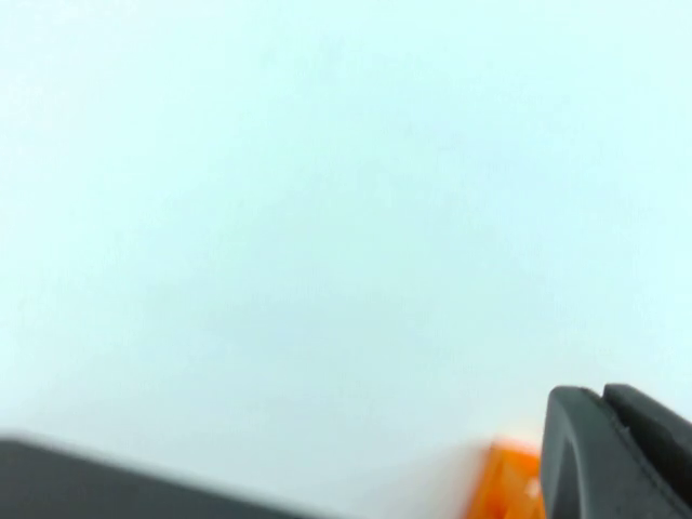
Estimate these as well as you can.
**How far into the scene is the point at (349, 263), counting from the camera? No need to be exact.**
58 centimetres.

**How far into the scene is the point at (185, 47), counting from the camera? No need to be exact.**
53 centimetres.

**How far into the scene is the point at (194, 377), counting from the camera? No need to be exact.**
61 centimetres.

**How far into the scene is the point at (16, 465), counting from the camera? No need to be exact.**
59 centimetres.

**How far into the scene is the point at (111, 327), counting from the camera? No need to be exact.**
59 centimetres.

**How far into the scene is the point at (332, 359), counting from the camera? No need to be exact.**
60 centimetres.

